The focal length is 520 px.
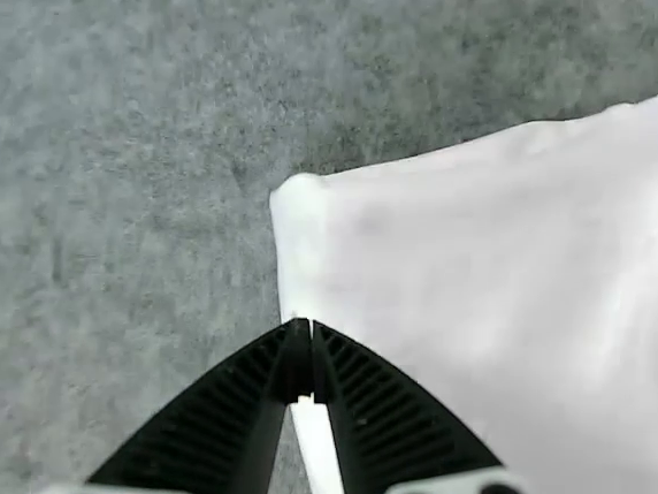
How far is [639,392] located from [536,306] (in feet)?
0.143

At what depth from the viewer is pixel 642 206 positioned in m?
0.173

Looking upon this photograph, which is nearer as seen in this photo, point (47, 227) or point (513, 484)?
point (513, 484)

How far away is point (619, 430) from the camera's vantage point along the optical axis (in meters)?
0.173

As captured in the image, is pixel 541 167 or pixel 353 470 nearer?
pixel 353 470

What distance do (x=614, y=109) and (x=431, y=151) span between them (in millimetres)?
66

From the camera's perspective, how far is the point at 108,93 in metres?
0.192

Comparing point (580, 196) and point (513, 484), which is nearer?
point (513, 484)

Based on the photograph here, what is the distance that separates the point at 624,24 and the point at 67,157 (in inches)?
8.22

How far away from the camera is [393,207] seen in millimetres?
176

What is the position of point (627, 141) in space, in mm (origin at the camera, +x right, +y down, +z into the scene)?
(104, -37, 183)

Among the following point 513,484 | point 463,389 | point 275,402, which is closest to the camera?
point 513,484

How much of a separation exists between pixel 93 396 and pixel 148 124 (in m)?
0.100

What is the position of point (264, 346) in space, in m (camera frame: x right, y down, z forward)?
(-0.015, 0.023, 0.119)

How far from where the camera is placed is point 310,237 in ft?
0.575

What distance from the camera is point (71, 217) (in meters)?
0.191

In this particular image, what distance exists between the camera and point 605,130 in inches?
7.34

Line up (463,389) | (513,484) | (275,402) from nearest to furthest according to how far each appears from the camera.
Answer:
(513,484) < (275,402) < (463,389)

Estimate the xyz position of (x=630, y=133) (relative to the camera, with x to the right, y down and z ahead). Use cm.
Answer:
(10.6, -4.0, 18.5)

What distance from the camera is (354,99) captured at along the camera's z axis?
192mm

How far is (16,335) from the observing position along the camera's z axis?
189mm

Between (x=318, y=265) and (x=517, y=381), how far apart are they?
76 mm

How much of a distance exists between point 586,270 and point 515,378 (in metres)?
0.043
